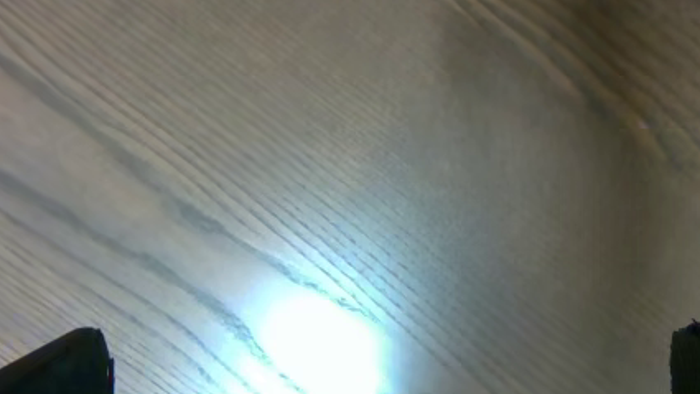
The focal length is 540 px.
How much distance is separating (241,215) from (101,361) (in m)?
0.26

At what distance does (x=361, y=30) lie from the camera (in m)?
0.32

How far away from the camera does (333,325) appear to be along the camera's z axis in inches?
13.47

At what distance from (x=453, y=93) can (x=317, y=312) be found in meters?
0.16

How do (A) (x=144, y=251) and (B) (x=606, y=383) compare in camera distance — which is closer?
(B) (x=606, y=383)

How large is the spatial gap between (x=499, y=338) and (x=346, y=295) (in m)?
0.10

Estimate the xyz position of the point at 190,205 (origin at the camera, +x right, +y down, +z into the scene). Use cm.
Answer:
(-9.8, 0.5, 34.8)

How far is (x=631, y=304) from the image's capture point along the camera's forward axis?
0.32 metres

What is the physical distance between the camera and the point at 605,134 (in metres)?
0.31

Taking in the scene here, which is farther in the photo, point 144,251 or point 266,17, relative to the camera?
point 144,251

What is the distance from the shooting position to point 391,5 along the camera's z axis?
32.0cm

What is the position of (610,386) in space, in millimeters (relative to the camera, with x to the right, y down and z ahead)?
(161, 118, 321)

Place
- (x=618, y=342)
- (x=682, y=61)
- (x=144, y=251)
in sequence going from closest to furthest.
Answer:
(x=682, y=61)
(x=618, y=342)
(x=144, y=251)

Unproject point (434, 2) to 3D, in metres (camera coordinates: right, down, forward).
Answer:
(0.051, -0.118, 0.316)

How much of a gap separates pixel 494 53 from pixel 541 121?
0.164 feet

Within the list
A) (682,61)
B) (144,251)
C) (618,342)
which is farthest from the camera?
(144,251)

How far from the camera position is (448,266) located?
32.9 centimetres

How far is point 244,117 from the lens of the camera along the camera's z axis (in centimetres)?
33.8

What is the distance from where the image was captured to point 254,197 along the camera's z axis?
342mm

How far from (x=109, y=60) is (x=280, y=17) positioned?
0.11 m

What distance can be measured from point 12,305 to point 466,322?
289 millimetres

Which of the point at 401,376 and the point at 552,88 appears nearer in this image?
the point at 552,88

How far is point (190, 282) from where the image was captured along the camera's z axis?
35.3cm
